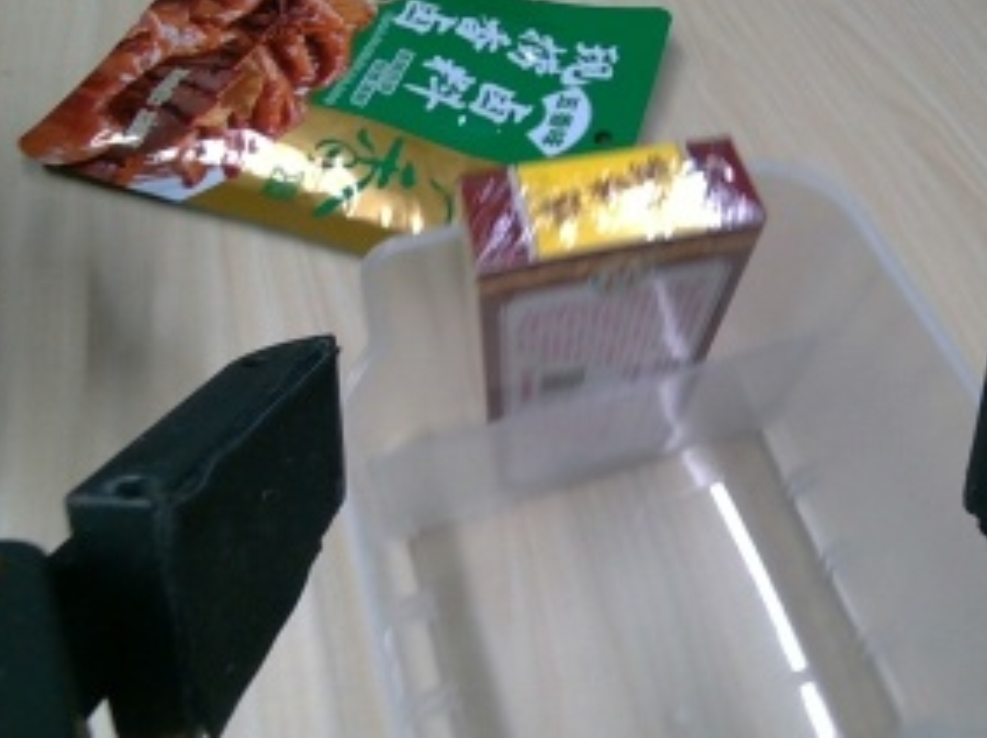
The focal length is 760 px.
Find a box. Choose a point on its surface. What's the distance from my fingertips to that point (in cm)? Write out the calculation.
Where the fingertips would meet: at (640, 362), depth: about 11.2 cm
Box: at (614, 278), depth: about 15.7 cm
Forward = object depth - fingertip depth = 15.7 - 11.2 = 4.5 cm
Right of the fingertips: about -0.2 cm
Down from the fingertips: about -1.5 cm
Distance = sqrt(forward^2 + right^2 + down^2) = sqrt(4.5^2 + (-0.2)^2 + (-1.5)^2) = 4.7 cm
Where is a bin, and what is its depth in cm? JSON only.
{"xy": [890, 337], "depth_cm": 19.7}
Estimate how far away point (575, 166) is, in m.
0.15
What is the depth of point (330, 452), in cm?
8.8
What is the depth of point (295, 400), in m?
0.08
